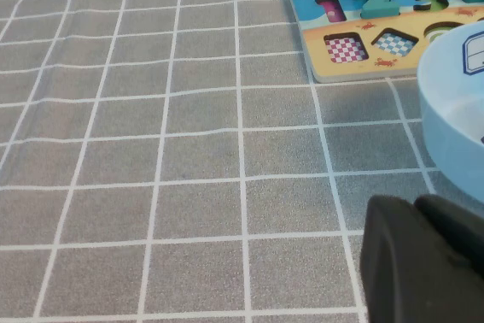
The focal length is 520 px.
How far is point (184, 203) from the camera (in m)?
0.280
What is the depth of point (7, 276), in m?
0.259
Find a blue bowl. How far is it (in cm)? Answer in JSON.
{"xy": [451, 68], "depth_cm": 29.8}
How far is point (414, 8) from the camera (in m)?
0.392
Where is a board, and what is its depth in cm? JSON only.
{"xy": [348, 47], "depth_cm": 36.4}
